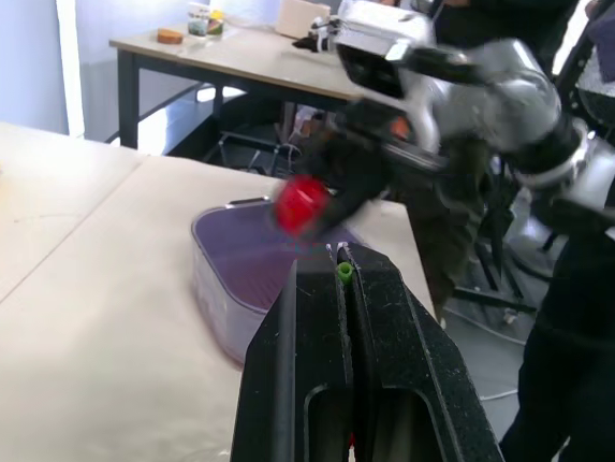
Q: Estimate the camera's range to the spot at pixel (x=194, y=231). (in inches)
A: Around 13.3 inches.
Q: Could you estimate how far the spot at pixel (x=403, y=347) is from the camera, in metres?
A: Around 0.063 metres.
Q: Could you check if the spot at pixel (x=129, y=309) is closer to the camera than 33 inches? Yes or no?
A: Yes.
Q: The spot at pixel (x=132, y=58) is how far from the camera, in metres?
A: Around 1.142 metres.
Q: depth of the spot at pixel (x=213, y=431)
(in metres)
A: Around 0.285 metres.
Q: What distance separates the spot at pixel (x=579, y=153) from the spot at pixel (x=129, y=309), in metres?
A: Around 0.385 metres.
